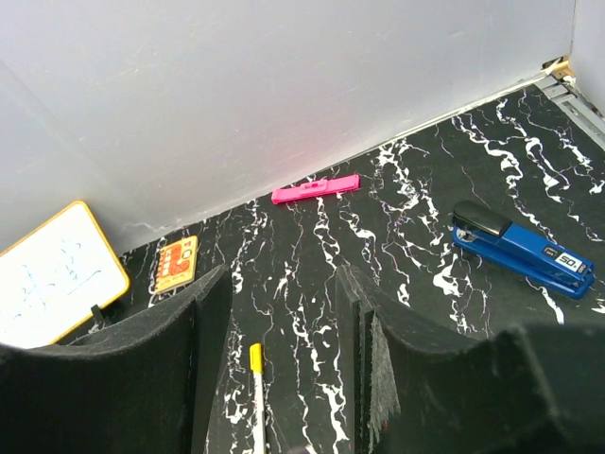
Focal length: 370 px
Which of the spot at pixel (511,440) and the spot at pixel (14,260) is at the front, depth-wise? The spot at pixel (511,440)
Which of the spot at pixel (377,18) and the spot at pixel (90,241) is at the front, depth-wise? The spot at pixel (377,18)
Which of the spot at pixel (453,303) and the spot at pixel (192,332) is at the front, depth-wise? The spot at pixel (192,332)
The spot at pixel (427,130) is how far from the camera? 0.615 m
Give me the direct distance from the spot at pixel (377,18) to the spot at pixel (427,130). 0.192 m
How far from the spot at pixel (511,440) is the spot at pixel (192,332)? 0.074 m
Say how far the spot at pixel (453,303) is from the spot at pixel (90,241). 0.634 m
